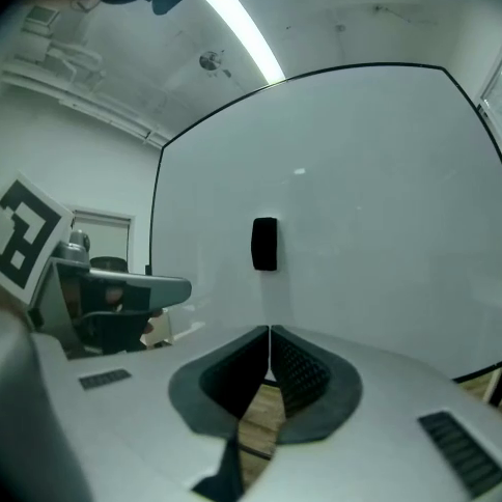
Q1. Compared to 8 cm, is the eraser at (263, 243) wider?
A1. no

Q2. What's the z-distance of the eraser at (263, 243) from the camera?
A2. 31.7 cm

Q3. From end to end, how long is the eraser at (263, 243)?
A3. 11.1 cm

